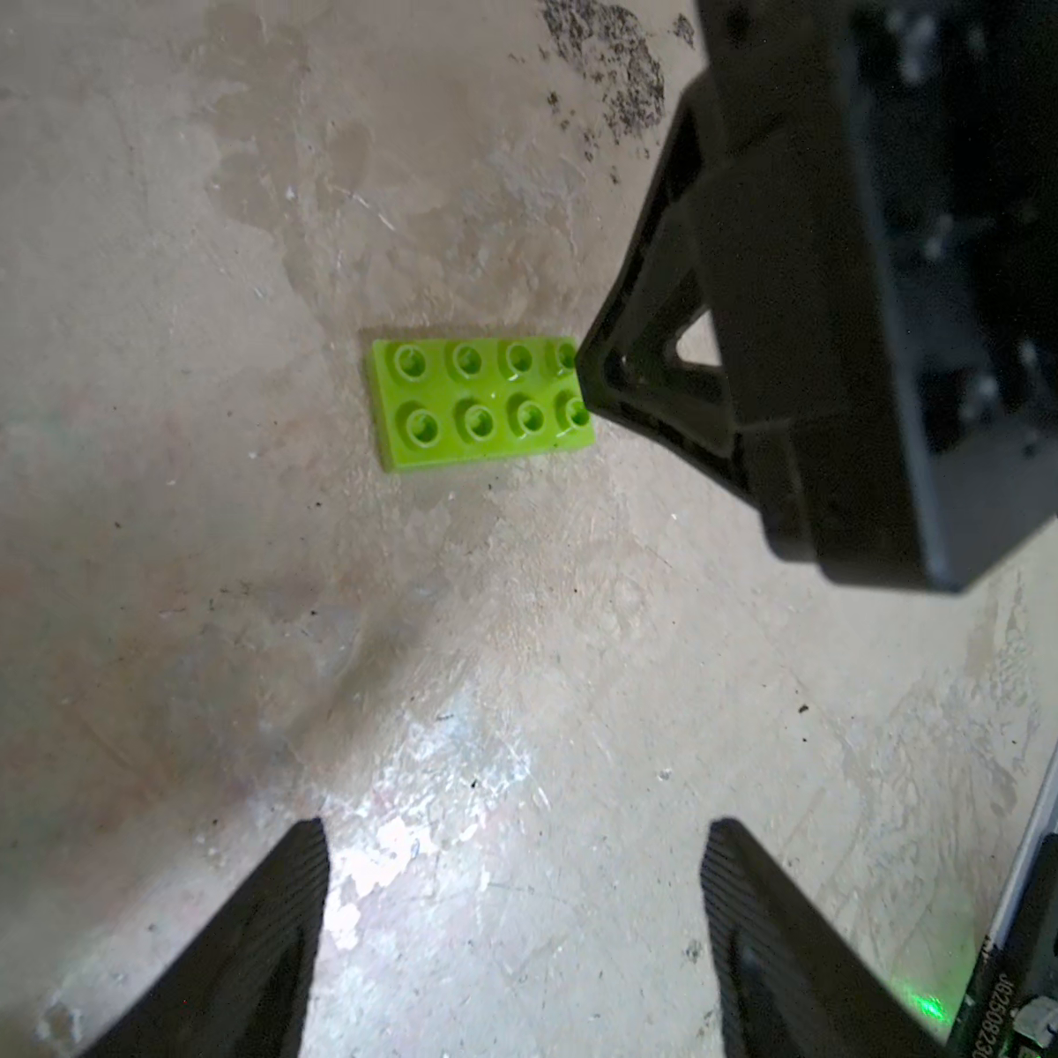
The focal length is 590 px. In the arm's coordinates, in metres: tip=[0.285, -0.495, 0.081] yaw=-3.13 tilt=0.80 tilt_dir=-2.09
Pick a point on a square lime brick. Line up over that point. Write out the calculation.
Square lime brick: at (480, 398)
Where the gripper would land: (407, 778)
Error right in the picture ≈ 0.013 m
Error up in the picture ≈ 0.094 m
Picture right, in the arm's axes = (cos(yaw), sin(yaw)) = (cos(-3.13), sin(-3.13)) = (-1.000, -0.012)
Picture up, in the arm's axes = (-sin(yaw), cos(yaw)) = (0.012, -1.000)
Move = error right × picture right + error up × picture up = 0.013 × (-1.000, -0.012) + 0.094 × (0.012, -1.000) = (-0.012, -0.094) m
New position = tip + move = (0.285, -0.495) + (-0.012, -0.094) = (0.273, -0.589) m
Length of the move = √((-0.012)² + (-0.094)²) = 0.095 m
Lined up already (within 0.02 m)? 0.095 ≥ 0.02, so no
